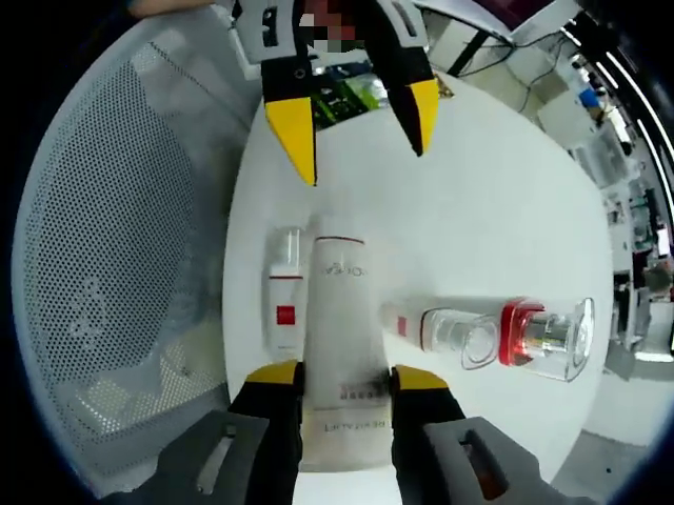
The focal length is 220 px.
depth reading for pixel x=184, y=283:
182mm.
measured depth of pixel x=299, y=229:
203mm.
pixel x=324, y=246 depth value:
142mm.
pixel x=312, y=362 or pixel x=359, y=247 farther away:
Pixel x=359, y=247.
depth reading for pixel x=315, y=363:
106mm.
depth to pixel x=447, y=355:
109mm.
